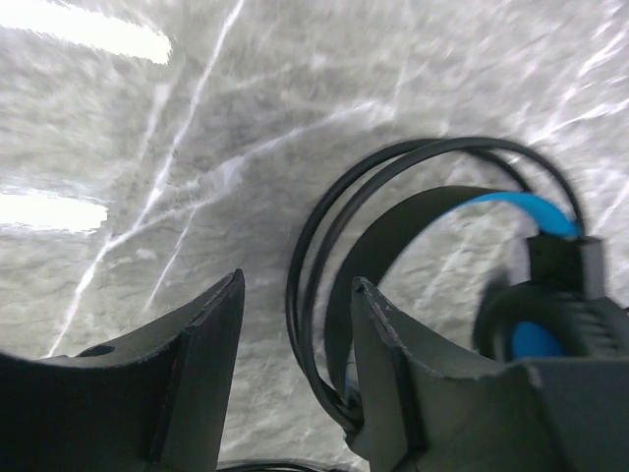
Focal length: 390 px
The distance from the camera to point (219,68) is 0.168 meters.
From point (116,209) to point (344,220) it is 0.107 meters.
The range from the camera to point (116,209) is 0.172 meters.
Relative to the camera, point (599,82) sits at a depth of 0.245 meters.
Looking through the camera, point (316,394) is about 0.202 meters away.
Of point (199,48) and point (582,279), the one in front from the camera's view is point (199,48).
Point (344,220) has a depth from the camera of 0.195 meters.
